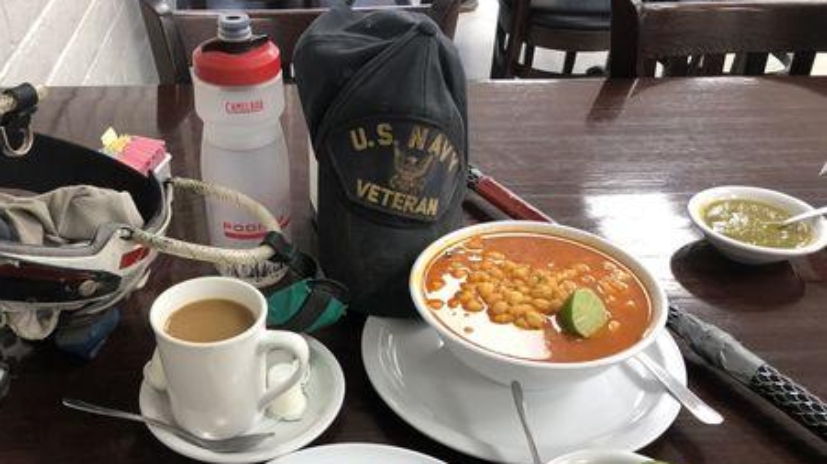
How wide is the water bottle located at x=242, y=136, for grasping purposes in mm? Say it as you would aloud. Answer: Sixty-four millimetres
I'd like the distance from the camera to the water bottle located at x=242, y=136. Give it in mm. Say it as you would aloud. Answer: Seven hundred eighty-four millimetres
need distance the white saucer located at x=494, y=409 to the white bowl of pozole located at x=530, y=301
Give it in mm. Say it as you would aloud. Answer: Eighty-eight millimetres
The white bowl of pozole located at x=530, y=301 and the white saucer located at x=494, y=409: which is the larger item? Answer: The white saucer
